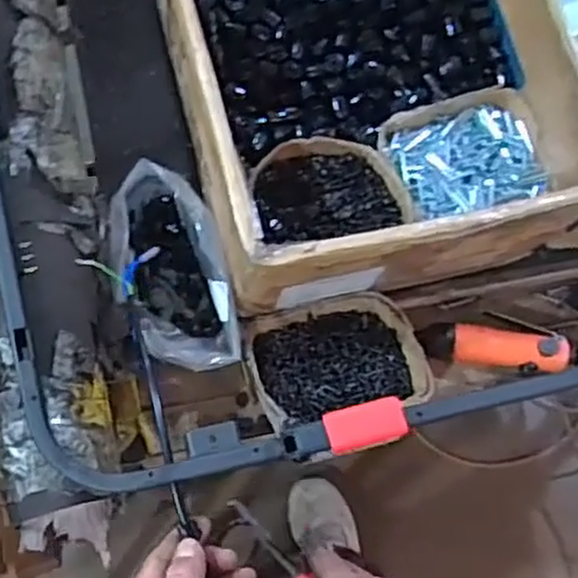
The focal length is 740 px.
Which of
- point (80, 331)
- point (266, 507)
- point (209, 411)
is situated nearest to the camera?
point (80, 331)

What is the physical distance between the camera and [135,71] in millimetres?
886

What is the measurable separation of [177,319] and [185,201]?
130 mm

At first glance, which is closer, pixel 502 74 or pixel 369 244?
pixel 369 244

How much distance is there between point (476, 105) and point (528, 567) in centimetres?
94.6

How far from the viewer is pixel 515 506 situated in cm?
142.8

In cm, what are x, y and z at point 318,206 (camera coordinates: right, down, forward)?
(2.4, -8.3, 78.7)

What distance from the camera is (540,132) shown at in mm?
815

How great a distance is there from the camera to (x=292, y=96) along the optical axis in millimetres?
825

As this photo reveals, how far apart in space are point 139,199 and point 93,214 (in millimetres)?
154

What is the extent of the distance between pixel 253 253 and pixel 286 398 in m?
0.175

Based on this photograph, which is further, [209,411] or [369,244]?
[209,411]

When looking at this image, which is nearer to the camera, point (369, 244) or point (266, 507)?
point (369, 244)

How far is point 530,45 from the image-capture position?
81.1 centimetres

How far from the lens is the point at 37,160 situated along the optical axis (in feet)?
2.049

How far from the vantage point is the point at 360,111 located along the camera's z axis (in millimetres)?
836

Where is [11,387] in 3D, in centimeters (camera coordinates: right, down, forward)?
(-22.3, 7.9, 56.2)

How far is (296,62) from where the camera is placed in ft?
2.719

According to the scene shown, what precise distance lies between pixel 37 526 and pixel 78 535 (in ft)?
0.121

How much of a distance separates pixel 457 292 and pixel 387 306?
0.357 feet

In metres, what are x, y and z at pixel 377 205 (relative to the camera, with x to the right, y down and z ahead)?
(0.083, -0.082, 0.785)

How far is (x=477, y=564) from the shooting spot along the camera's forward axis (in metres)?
1.414

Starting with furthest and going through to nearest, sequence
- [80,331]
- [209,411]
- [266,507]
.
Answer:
[266,507], [209,411], [80,331]
